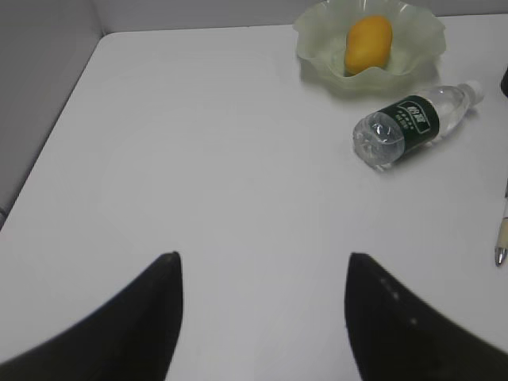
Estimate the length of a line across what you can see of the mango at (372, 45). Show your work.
Real size ~ 5.8 cm
Opposite edges: (347, 42), (389, 47)
Size in pixels = sqrt((389 - 347)**2 + (47 - 42)**2) = 42 px
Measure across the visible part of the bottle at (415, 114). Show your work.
Real size ~ 5.4 cm
Opposite edges: (407, 97), (428, 140)
Size in pixels = sqrt((428 - 407)**2 + (140 - 97)**2) = 48 px
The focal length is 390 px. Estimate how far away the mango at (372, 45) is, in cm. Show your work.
Depth = focal length * real size / size in pixels = 390 * 5.8 / 42 = 53.9 cm
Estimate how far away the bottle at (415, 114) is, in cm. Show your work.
Depth = focal length * real size / size in pixels = 390 * 5.4 / 48 = 43.9 cm
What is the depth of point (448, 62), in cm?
58.0
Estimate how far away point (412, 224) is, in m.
0.396
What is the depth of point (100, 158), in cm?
48.5
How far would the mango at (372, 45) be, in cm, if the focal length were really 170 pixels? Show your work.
Depth = focal length * real size / size in pixels = 170 * 5.8 / 42 = 23.5 cm
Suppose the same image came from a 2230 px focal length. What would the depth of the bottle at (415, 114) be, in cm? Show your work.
Depth = focal length * real size / size in pixels = 2230 * 5.4 / 48 = 250.9 cm
